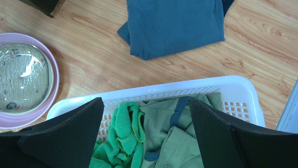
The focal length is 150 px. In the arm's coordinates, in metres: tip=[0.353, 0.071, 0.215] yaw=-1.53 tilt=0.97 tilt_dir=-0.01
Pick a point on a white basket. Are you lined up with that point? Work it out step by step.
White basket: at (157, 92)
Where the gripper would land if lowered straight down: (142, 98)
Error right in the image ≈ 0.024 m
Error up in the image ≈ 0.010 m
Image right, in the arm's axes = (cos(yaw), sin(yaw)) = (cos(-1.53), sin(-1.53)) = (0.041, -0.999)
Image up, in the arm's axes = (-sin(yaw), cos(yaw)) = (0.999, 0.041)
Move = error right * image right + error up * image up = 0.024 * (0.041, -0.999) + 0.010 * (0.999, 0.041) = (0.011, -0.024) m
New position = tip + move = (0.353, 0.071) + (0.011, -0.024) = (0.364, 0.047) m
Distance to move = sqrt(0.011^2 + (-0.024)^2) = 0.026 m
Lined up (within 0.02 m)? 0.026 >= 0.02, so no
